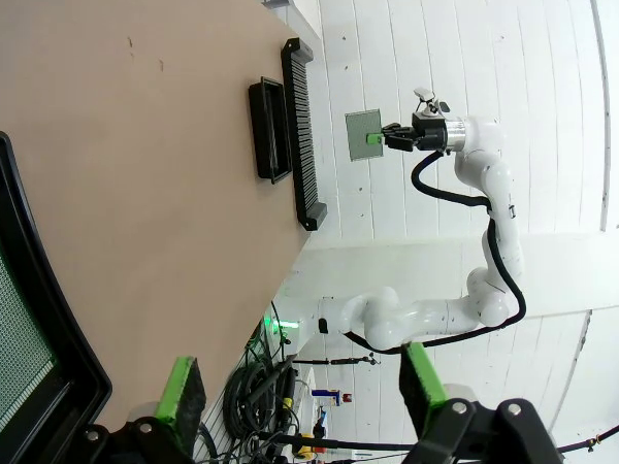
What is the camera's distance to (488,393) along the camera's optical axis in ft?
7.43

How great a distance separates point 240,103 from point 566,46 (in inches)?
84.91

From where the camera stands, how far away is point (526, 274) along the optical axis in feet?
6.49

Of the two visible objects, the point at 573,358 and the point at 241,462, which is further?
the point at 573,358

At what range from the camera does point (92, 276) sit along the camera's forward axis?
0.25 metres

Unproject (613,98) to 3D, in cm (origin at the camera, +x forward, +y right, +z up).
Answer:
(163.9, 186.7, 83.9)

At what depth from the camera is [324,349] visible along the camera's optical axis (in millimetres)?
2374

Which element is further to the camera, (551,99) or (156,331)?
(551,99)

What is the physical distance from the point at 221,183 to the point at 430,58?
180.1cm

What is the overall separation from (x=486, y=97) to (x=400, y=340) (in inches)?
60.91

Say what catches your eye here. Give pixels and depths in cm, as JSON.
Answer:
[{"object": "green perforated BCB", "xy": [3, 330], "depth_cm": 16.4}]

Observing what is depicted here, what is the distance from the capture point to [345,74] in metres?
1.95

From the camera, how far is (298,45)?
2.672 feet

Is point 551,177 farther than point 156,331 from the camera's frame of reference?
Yes

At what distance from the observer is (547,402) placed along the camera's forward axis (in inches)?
89.22

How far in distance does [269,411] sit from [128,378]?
0.77m

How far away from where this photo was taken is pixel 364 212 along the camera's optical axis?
213.2 cm

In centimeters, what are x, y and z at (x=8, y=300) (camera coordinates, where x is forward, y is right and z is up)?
(17.1, -18.3, -4.0)
